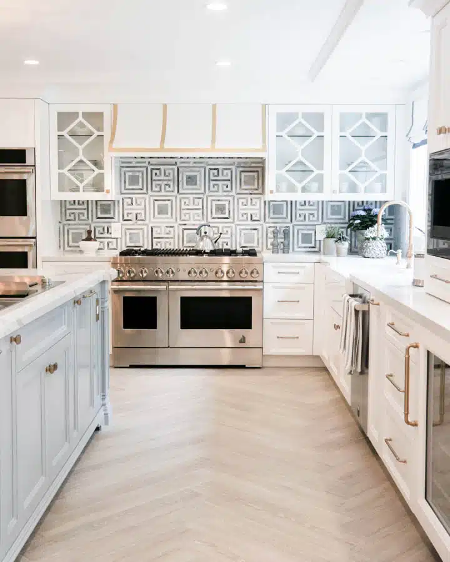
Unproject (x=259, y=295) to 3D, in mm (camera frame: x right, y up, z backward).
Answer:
(277, -114, -5309)

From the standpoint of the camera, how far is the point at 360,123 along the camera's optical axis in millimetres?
5418

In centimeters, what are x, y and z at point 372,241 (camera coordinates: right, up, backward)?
(118, 32, -523)

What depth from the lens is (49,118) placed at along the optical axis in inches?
213

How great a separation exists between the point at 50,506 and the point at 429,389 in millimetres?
1639

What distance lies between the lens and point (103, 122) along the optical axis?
5.43 metres

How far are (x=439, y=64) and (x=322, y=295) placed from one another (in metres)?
2.50

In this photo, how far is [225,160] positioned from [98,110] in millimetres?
1185

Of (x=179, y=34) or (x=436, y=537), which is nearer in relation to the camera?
(x=436, y=537)

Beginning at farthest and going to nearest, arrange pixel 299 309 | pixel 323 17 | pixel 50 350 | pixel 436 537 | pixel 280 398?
pixel 299 309
pixel 280 398
pixel 323 17
pixel 50 350
pixel 436 537

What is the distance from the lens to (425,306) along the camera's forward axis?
259 cm

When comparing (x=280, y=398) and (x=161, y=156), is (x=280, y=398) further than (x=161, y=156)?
No

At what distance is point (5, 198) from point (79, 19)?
6.29ft

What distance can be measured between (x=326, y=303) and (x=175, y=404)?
146 cm

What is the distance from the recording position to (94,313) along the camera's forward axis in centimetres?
358

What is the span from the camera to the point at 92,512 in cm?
273

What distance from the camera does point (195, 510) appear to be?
2.75 meters

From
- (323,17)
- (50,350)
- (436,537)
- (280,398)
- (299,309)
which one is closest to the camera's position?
(436,537)

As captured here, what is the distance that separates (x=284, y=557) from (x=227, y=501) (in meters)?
0.51

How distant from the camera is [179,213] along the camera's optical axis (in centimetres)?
591

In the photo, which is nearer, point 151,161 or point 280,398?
point 280,398

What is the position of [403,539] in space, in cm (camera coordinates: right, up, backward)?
(68, -99, -250)

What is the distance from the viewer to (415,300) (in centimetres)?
275
